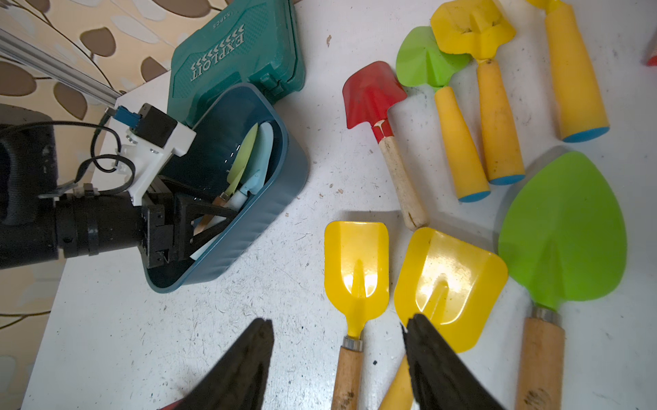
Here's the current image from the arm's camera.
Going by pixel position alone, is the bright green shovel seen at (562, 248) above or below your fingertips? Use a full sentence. In the frame, the bright green shovel seen at (562, 248) is above the fingertips.
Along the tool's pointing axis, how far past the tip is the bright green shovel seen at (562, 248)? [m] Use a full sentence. The remaining forward travel before the fingers are even with the bright green shovel seen at (562, 248) is 0.077 m.
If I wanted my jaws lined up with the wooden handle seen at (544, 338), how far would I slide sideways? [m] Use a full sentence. The lateral offset of the wooden handle seen at (544, 338) from the gripper fingertips is 0.141 m to the right.
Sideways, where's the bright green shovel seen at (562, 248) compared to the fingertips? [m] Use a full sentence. The side-to-side move that centers the gripper on the bright green shovel seen at (562, 248) is 0.169 m to the right.
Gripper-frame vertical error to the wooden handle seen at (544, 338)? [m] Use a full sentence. The TCP, moving up or down in the gripper's frame to center on the wooden handle seen at (544, 338), needs to go 0.059 m down.
